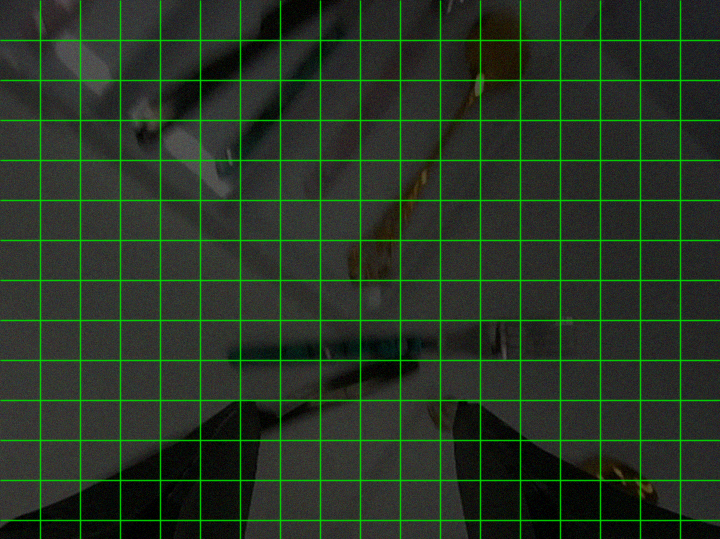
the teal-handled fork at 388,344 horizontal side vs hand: Right.
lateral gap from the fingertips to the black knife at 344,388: 0.6 cm to the left.
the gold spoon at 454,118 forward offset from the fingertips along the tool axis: 24.7 cm.
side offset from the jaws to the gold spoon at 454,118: 5.9 cm to the right.
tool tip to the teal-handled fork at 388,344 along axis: 14.5 cm.
